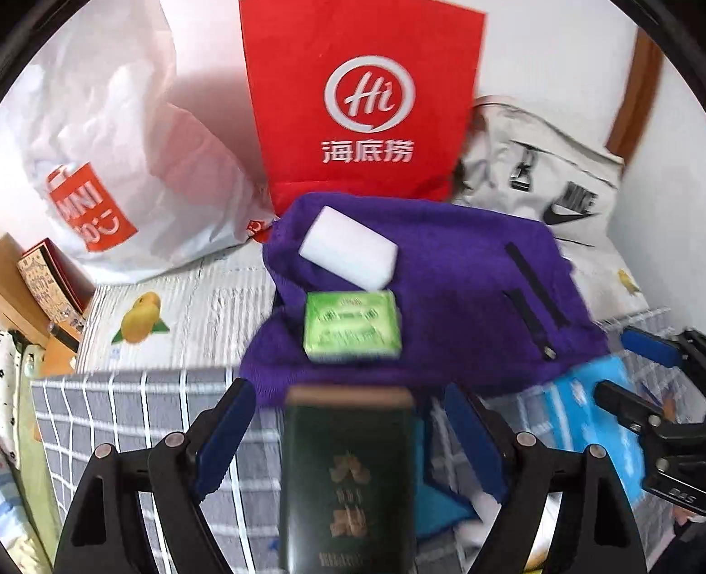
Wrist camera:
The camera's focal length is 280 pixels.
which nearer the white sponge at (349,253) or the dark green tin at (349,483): the dark green tin
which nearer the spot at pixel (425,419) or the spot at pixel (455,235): the spot at pixel (425,419)
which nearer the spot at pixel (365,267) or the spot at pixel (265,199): the spot at pixel (365,267)
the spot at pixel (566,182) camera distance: 11.3 inches
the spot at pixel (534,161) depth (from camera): 11.3 inches
